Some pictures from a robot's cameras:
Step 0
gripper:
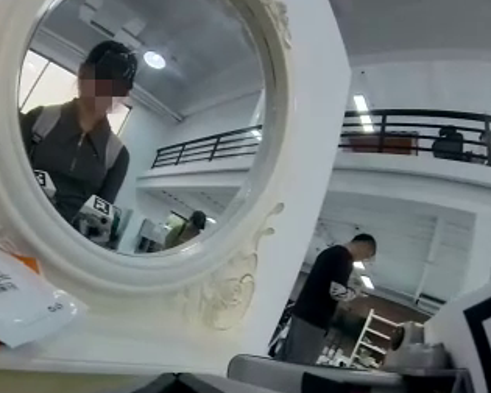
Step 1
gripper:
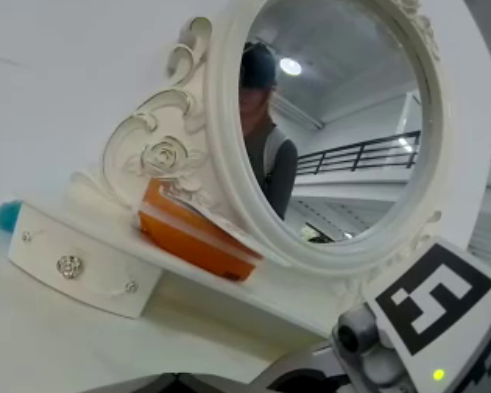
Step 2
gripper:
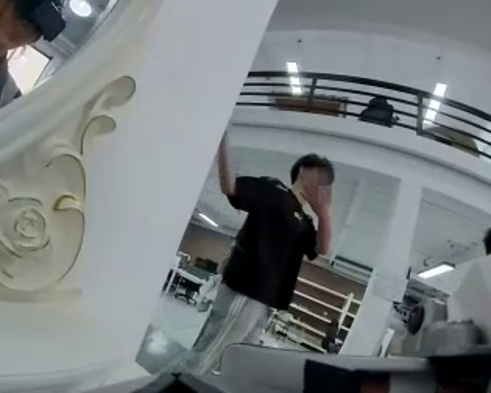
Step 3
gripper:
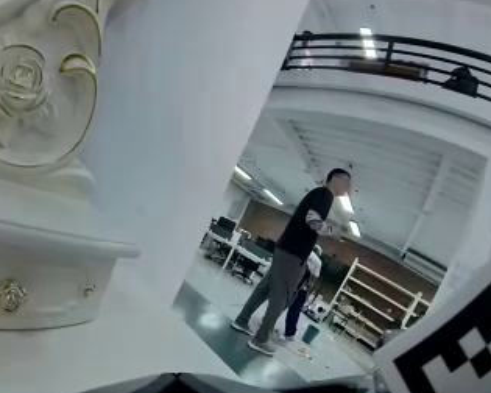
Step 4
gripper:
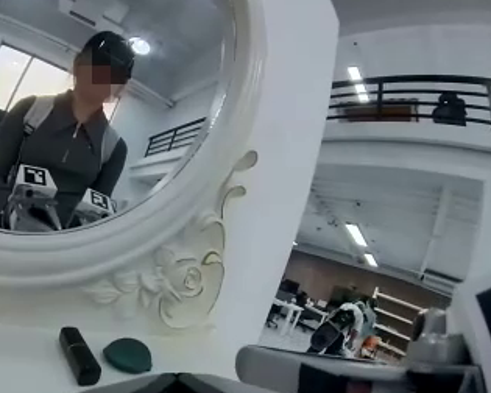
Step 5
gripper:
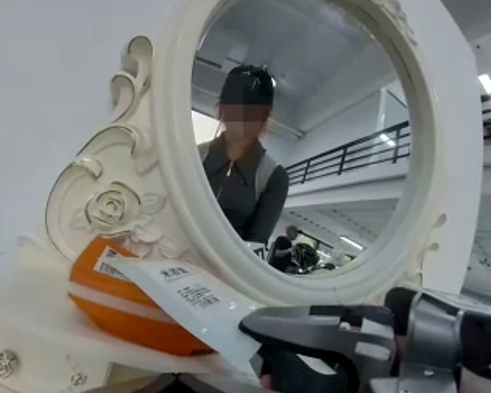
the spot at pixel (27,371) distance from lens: 10.0 cm.
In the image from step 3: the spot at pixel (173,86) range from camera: 32.9 cm.
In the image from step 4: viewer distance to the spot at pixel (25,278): 14.8 cm.
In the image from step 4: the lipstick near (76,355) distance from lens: 13.4 cm.
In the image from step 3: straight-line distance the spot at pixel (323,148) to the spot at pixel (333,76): 116.6 cm.
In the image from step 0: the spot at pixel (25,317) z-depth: 10.0 cm.
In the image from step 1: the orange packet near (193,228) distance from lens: 22.8 cm.
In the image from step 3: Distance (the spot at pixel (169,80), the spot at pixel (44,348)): 34.9 cm.
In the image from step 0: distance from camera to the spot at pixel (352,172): 271.2 cm.
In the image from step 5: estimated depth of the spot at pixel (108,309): 13.7 cm.
